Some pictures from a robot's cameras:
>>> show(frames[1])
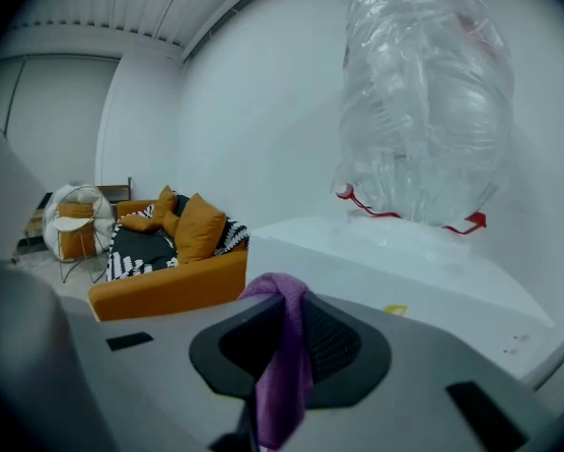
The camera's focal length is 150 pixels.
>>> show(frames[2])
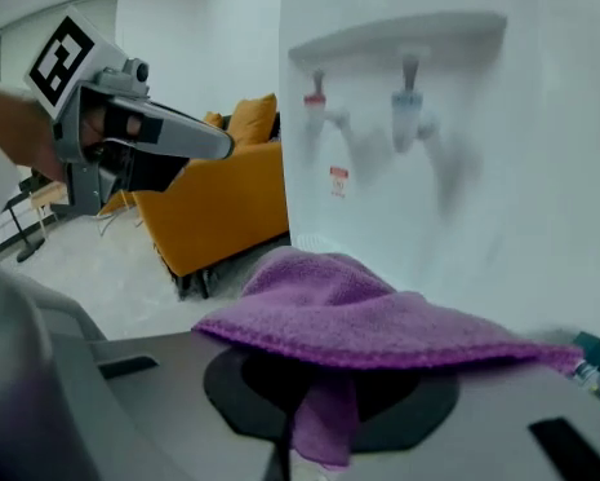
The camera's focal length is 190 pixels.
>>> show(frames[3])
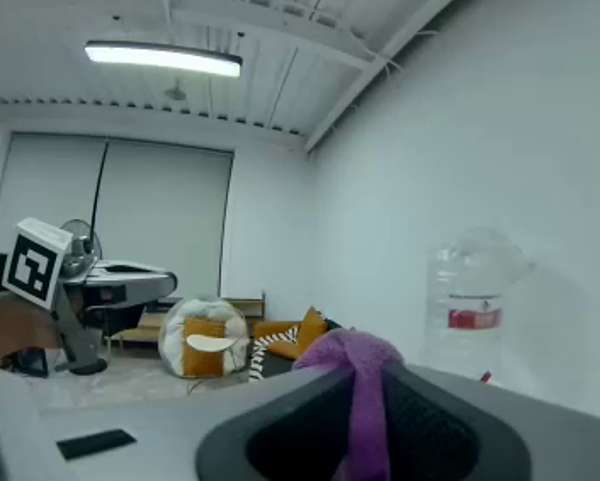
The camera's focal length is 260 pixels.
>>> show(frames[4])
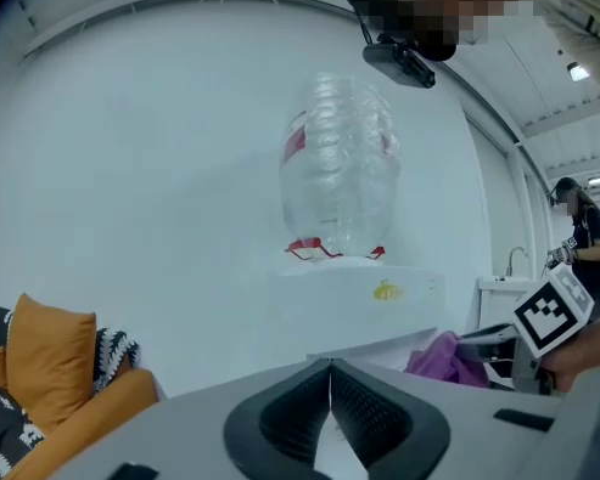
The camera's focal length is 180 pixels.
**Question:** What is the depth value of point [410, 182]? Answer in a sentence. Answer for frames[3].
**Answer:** The depth of point [410, 182] is 1424 millimetres.

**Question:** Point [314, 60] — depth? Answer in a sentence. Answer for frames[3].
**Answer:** The z-distance from the camera to point [314, 60] is 2062 millimetres.

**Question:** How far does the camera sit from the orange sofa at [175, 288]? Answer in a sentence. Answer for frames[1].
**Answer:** The orange sofa at [175, 288] has a depth from the camera of 482 millimetres.

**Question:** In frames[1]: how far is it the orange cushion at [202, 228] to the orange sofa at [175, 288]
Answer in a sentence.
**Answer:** The distance from the orange cushion at [202, 228] to the orange sofa at [175, 288] is 281 millimetres.

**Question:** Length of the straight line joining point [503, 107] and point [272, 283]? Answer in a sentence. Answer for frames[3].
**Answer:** The distance separating point [503, 107] and point [272, 283] is roughly 3143 millimetres.

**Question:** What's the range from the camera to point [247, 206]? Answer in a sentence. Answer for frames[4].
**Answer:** The camera is separated from point [247, 206] by 589 millimetres.

